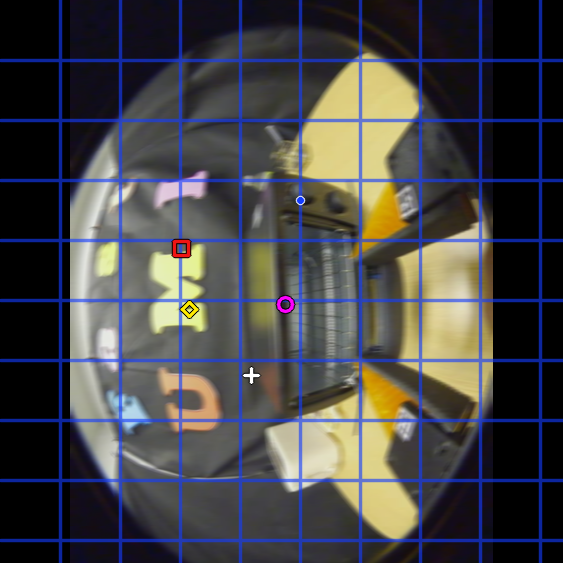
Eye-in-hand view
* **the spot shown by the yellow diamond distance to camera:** 0.65 metres
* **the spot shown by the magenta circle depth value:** 0.21 metres
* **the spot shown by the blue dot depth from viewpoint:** 0.23 metres
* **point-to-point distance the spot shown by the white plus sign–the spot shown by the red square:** 0.62 metres
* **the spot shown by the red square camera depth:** 0.68 metres
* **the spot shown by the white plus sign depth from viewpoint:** 0.67 metres
